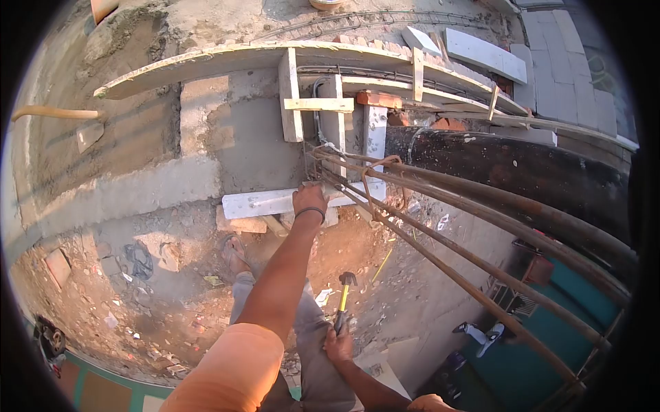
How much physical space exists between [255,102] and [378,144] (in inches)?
17.72

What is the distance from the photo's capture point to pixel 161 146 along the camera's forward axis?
0.649 m

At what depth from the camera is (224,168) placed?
652 mm

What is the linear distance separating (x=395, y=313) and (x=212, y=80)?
1.887m

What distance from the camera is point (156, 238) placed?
29.66 inches

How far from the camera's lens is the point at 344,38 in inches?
23.30

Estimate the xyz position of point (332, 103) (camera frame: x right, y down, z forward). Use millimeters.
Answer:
(25, -250, 496)

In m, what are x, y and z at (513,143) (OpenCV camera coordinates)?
(0.412, -0.126, 0.301)

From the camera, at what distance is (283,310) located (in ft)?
0.909

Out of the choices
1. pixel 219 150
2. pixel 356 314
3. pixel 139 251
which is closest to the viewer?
pixel 219 150

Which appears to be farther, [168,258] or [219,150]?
[168,258]

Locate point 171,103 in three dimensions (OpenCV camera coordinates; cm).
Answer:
(-57.3, -37.4, 58.2)

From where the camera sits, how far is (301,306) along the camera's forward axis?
0.667 meters

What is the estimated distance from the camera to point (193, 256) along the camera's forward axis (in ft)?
2.769

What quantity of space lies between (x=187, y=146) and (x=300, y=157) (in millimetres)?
394

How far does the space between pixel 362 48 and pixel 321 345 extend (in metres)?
0.847

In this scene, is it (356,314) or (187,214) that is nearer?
(187,214)

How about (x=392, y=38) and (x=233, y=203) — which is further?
(x=392, y=38)

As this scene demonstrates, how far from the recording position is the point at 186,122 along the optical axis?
0.554 metres

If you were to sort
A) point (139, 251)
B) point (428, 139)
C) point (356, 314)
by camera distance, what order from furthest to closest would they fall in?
point (356, 314)
point (139, 251)
point (428, 139)

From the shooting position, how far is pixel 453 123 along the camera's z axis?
3.295ft

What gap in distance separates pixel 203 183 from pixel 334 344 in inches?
25.45

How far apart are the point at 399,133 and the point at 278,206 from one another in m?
0.487
